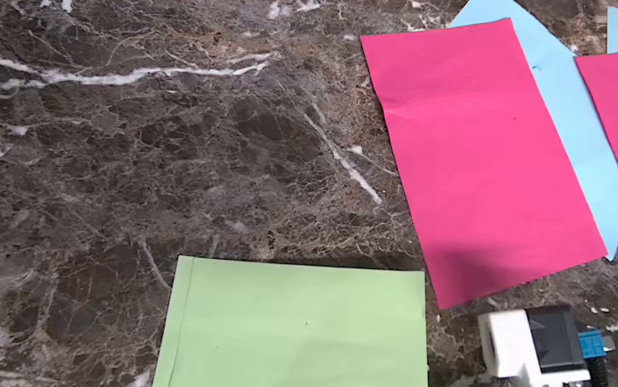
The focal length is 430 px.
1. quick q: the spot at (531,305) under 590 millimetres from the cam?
yes
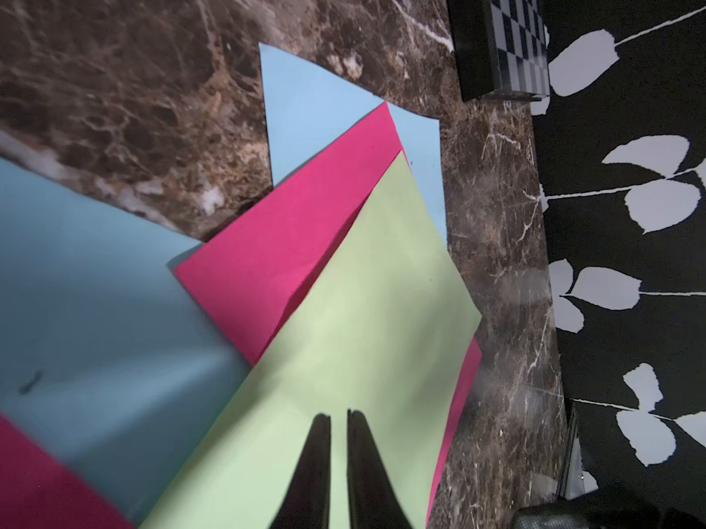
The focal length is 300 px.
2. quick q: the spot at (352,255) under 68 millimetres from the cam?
no
